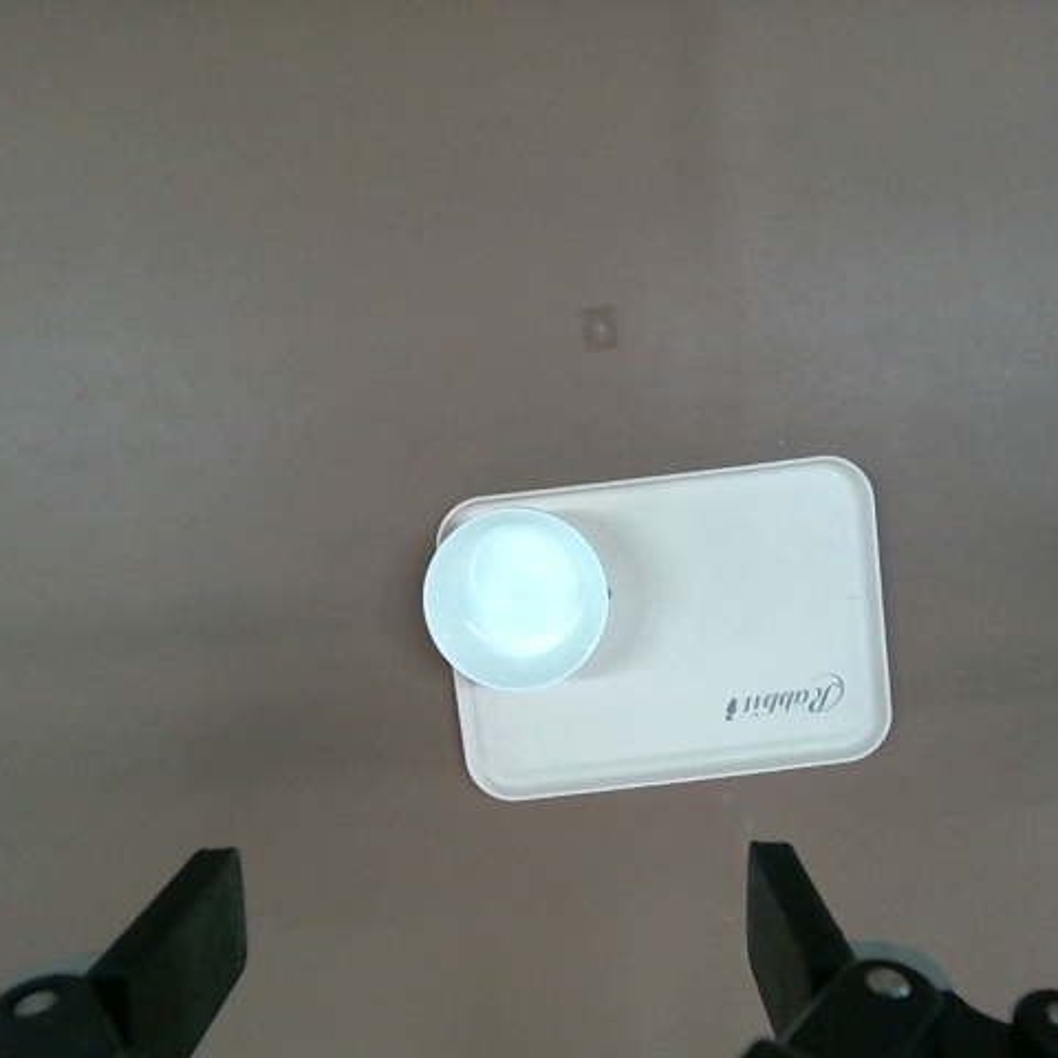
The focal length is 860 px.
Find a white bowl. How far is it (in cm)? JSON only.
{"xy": [514, 583], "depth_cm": 58.8}
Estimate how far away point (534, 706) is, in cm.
61.4
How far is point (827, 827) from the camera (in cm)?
62.2
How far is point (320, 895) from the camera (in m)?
0.629
